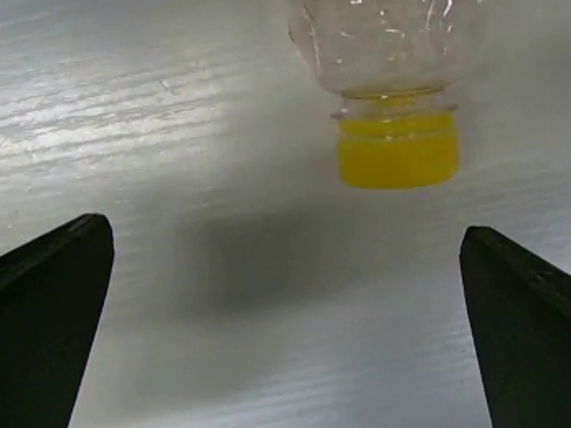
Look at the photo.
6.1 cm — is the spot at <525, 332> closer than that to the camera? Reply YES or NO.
NO
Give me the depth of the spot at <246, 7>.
approximately 18.9 cm
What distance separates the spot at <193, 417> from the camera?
approximately 20.4 cm
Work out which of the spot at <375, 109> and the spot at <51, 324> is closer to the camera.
the spot at <51, 324>
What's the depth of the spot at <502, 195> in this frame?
approximately 19.9 cm
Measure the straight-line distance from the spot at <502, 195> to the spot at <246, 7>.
approximately 9.7 cm
